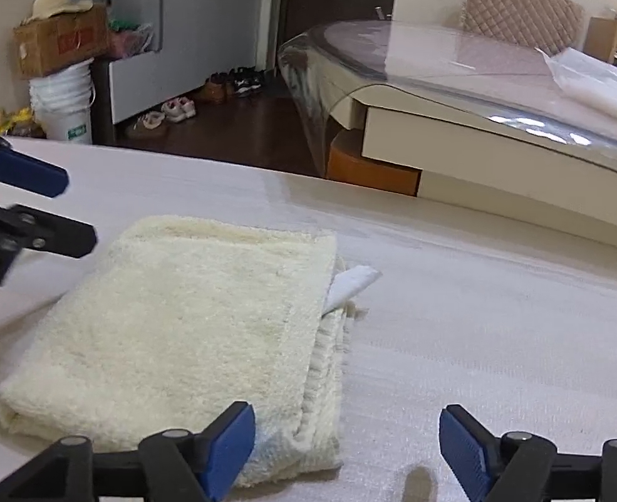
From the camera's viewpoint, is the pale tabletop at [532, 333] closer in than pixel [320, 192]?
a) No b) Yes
b) Yes
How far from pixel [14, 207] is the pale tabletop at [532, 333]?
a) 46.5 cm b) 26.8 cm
b) 26.8 cm
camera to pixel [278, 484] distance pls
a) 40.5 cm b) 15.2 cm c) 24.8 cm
b) 15.2 cm
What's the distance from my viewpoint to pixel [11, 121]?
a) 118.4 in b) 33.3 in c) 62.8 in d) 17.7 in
c) 62.8 in
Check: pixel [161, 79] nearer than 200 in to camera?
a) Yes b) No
a) Yes
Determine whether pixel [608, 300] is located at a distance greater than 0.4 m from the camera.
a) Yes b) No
b) No
